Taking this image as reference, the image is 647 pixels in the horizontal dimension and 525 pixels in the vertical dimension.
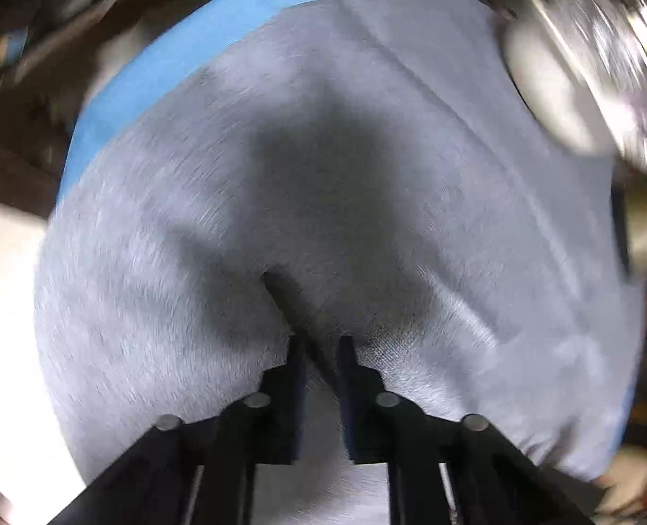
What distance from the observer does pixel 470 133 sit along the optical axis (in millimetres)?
148

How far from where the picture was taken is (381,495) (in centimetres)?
12.1

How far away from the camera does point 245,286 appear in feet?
0.360

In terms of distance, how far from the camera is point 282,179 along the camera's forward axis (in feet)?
0.379

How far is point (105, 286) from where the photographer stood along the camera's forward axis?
94 millimetres

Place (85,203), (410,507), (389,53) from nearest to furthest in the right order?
(410,507)
(85,203)
(389,53)

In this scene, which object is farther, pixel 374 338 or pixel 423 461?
pixel 374 338

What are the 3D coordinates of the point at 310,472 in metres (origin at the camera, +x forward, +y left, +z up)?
(0.112, 0.005, -0.100)

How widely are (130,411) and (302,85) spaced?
0.167m

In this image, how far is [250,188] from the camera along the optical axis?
112mm

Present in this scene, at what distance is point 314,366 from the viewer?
0.370ft

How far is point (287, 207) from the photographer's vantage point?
0.116 metres

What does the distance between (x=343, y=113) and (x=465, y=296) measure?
109 millimetres

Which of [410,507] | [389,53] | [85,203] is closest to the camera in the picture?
[410,507]

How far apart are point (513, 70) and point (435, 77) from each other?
0.126 metres

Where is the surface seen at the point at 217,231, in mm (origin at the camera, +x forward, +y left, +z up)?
(108, 41, 12)

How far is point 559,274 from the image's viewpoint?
6.66 inches

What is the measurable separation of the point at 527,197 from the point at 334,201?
0.469ft

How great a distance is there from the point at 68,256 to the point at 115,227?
2.7 cm

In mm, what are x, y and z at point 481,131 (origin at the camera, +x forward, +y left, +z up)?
(151, -100, 83)

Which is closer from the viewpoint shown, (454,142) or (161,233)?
(161,233)

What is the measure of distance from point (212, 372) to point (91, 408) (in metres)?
0.066

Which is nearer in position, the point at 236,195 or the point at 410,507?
the point at 410,507
